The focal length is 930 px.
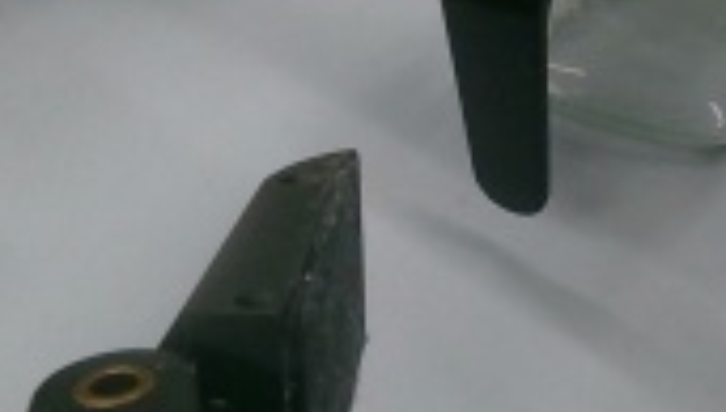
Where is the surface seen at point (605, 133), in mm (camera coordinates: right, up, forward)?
(54, 16, 200)

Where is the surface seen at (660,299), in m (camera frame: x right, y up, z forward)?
(0.058, -0.018, 0.176)

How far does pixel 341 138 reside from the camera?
221 mm

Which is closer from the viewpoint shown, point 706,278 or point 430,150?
point 706,278

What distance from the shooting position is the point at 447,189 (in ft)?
0.671

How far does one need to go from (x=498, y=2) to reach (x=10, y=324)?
0.138m

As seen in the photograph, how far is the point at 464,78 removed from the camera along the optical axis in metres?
0.155

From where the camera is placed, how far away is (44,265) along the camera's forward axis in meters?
0.224

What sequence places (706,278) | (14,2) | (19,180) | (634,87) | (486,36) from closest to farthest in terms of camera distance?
(486,36), (706,278), (634,87), (19,180), (14,2)

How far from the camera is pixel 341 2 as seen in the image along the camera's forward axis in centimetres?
24.8

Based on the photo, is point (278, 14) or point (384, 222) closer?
point (384, 222)

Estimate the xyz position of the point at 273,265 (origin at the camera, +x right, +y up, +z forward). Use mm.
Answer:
(-7, -5, 80)

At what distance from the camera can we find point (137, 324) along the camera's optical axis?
8.16 inches

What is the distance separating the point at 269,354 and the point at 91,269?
0.157 meters

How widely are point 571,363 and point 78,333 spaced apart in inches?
4.21

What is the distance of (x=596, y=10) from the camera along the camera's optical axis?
0.216 metres

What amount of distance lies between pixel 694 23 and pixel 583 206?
5.4 cm

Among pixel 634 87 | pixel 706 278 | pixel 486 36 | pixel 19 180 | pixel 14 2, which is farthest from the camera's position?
pixel 14 2

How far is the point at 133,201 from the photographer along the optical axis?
0.228 meters

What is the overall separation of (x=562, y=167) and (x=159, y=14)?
0.416 feet

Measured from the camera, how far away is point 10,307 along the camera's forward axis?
8.65 inches

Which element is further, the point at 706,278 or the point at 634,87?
the point at 634,87
